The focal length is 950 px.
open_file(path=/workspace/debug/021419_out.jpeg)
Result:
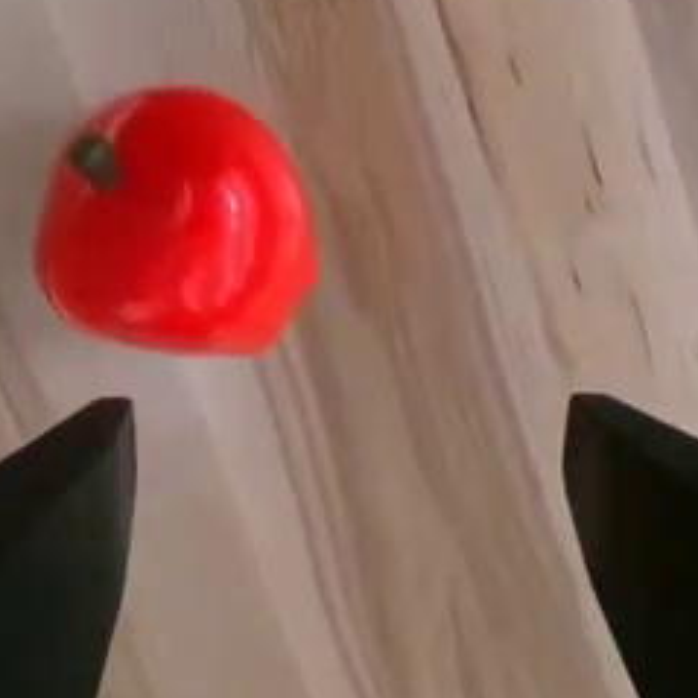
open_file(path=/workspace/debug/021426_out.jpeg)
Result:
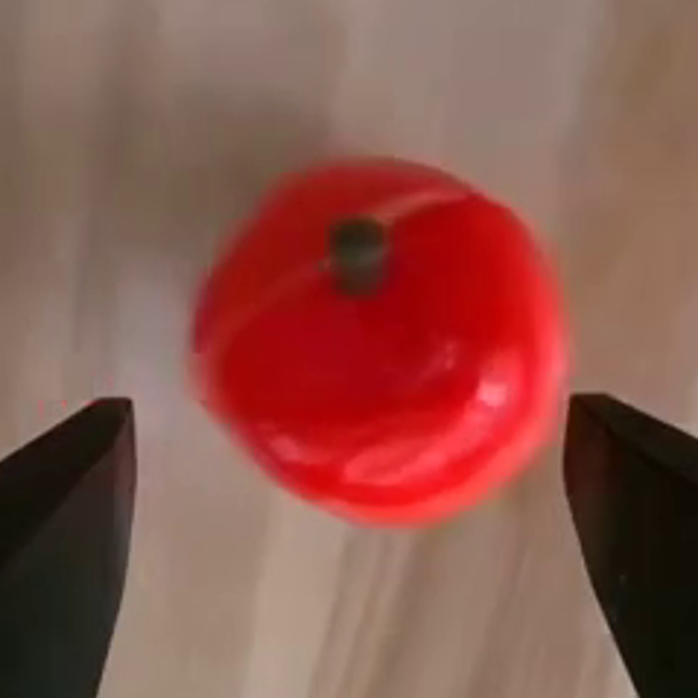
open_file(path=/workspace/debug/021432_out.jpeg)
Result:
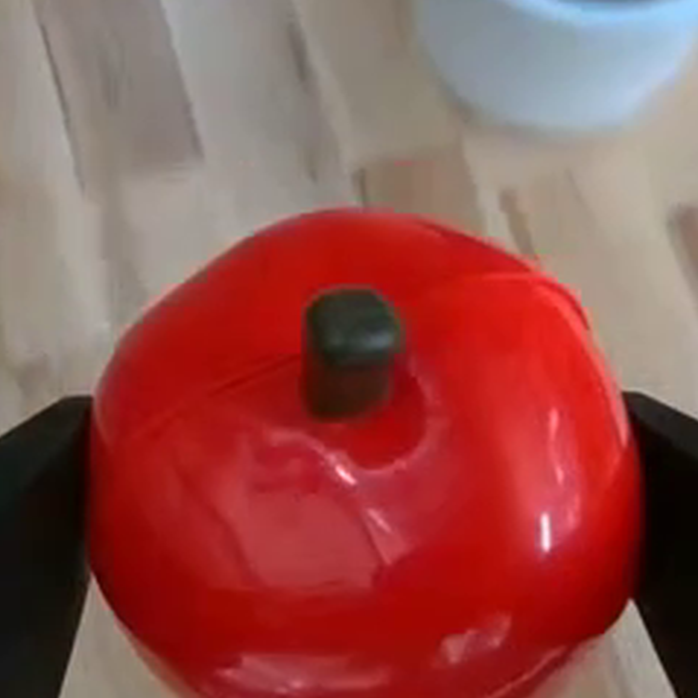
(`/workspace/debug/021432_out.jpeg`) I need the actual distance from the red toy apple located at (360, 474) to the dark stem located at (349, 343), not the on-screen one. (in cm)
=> 1.3 cm.
